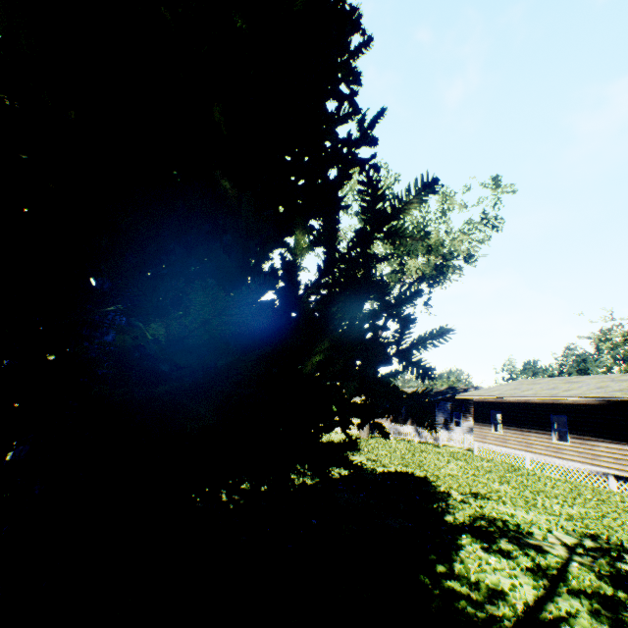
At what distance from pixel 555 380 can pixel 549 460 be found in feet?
23.4

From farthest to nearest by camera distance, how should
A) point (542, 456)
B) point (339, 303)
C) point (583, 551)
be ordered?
point (542, 456), point (583, 551), point (339, 303)

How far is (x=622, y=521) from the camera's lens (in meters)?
9.55

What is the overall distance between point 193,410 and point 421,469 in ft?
48.3

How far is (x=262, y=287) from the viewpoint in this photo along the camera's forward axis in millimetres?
1503

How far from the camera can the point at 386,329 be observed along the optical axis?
1.64m

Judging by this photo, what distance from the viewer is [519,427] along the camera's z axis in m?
21.2

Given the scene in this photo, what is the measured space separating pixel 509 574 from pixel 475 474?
1146 cm

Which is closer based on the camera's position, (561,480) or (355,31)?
(355,31)

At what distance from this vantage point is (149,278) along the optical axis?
110 inches

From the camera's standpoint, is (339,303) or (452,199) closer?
(339,303)

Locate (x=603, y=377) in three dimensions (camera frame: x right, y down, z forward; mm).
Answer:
(18959, 4138, 20531)

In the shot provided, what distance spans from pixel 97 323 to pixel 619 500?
1923cm

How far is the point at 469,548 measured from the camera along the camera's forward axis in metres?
5.95

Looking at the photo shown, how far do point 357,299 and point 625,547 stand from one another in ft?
35.5

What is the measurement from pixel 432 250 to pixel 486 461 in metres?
15.7

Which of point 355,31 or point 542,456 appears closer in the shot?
point 355,31

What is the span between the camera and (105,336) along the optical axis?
8.41ft

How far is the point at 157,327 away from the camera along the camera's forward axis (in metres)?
1.46

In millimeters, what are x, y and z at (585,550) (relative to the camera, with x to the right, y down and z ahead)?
(5880, 5135, 6805)

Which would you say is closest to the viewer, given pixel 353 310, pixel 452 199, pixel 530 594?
pixel 353 310

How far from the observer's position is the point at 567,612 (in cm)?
414

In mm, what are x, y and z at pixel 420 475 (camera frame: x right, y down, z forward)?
(4297, 6514, 12672)
